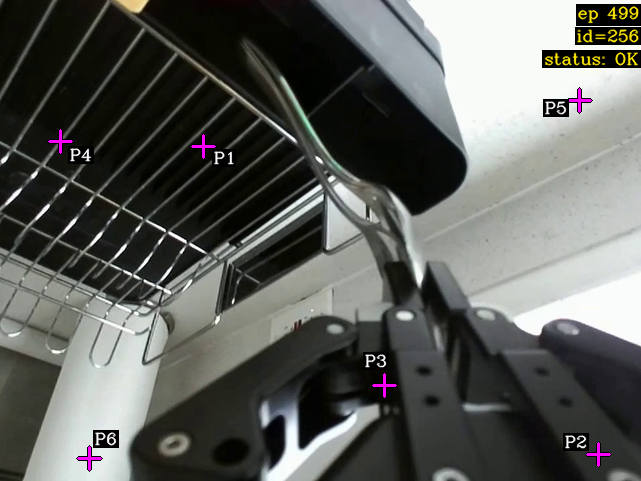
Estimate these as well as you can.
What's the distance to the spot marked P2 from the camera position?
~73 millimeters

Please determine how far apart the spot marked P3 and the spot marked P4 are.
~390 millimeters

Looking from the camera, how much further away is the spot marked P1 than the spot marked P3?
~296 millimeters

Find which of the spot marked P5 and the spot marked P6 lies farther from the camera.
the spot marked P6

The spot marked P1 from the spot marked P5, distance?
~355 millimeters

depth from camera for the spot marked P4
~408 millimeters

